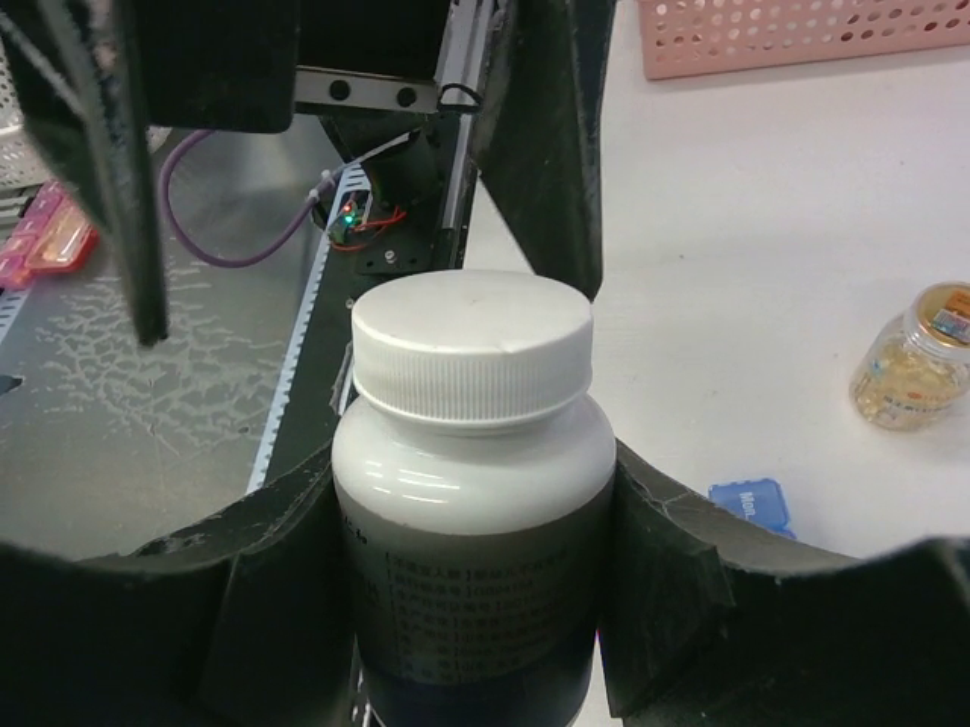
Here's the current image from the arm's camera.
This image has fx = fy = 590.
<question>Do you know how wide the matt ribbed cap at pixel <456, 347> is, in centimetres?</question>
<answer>3 centimetres</answer>
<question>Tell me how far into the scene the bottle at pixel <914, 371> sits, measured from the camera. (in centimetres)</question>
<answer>30 centimetres</answer>
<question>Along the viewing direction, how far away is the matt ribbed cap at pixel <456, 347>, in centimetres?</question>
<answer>8 centimetres</answer>
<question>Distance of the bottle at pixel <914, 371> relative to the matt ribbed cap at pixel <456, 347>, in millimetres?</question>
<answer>320 millimetres</answer>
